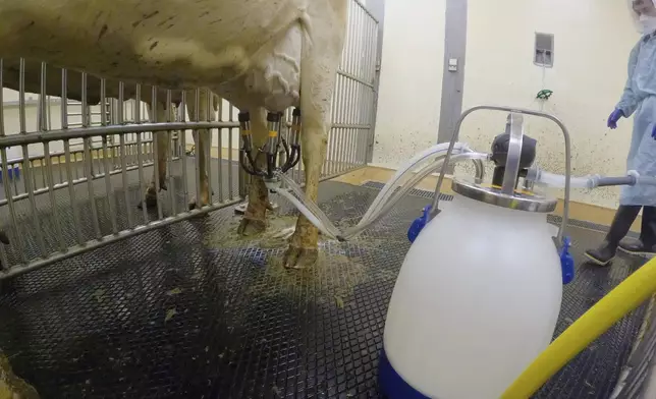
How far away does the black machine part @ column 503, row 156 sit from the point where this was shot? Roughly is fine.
Around 961 mm
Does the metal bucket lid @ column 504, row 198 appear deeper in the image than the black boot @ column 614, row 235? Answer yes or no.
No
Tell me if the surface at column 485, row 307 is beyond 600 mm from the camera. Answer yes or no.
Yes
